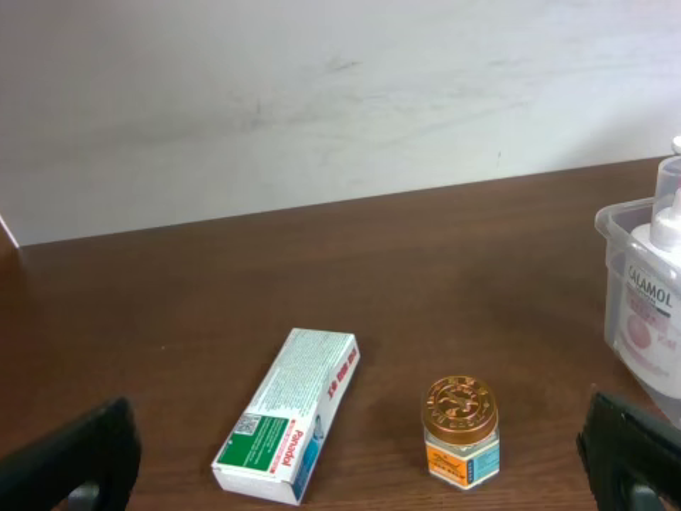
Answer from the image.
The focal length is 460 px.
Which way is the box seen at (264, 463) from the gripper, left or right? Left.
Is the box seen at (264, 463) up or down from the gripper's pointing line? Down.
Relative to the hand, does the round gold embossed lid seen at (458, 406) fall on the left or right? Right.
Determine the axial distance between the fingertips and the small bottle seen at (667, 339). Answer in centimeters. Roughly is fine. 14 centimetres.
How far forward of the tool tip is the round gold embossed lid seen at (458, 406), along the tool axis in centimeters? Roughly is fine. 11 centimetres.
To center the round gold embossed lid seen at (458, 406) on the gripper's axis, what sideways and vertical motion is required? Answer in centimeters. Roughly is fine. Right 5 centimetres, down 10 centimetres.
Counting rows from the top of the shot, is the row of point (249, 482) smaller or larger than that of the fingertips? Larger.
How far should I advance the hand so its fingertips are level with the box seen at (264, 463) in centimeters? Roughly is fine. 11 centimetres.
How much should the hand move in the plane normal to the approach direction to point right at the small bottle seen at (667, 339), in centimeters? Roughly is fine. Right 17 centimetres, down 8 centimetres.
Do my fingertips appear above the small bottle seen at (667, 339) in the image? No.
